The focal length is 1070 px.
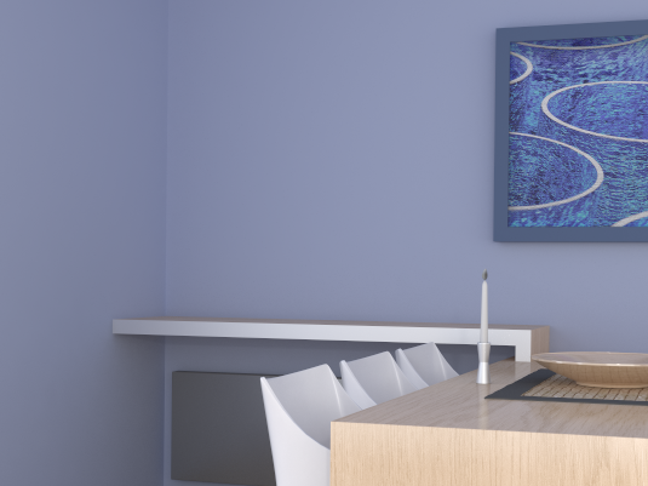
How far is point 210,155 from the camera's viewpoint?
16.7ft

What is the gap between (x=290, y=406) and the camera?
9.31ft

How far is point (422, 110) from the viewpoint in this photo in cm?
473

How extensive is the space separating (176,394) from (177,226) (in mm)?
791

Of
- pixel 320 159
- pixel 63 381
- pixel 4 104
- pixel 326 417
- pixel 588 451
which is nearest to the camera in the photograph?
pixel 588 451

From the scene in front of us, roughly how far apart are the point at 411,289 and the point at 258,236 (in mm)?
770

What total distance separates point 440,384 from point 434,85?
1.91 metres

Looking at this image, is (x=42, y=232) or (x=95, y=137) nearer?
(x=42, y=232)

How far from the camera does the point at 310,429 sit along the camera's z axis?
2892 mm

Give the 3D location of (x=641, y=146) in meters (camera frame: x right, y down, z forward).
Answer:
(1.29, -0.40, 4.32)

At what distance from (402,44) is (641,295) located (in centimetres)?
151

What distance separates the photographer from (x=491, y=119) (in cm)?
462

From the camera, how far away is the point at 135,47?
4.90 metres

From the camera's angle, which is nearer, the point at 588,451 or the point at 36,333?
the point at 588,451

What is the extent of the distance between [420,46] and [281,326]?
4.53 feet

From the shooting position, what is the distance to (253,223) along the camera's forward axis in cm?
500

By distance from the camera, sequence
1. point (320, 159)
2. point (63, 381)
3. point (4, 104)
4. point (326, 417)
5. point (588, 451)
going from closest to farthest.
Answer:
1. point (588, 451)
2. point (326, 417)
3. point (4, 104)
4. point (63, 381)
5. point (320, 159)

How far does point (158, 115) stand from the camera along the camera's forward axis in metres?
5.09

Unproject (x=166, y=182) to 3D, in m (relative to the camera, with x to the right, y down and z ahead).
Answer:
(-0.74, -0.28, 5.16)

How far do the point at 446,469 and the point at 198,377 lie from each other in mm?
2862

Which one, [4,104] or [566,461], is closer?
[566,461]

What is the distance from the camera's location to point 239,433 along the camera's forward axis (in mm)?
4897

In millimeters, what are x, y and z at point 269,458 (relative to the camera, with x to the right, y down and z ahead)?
(-246, 975, 4842)
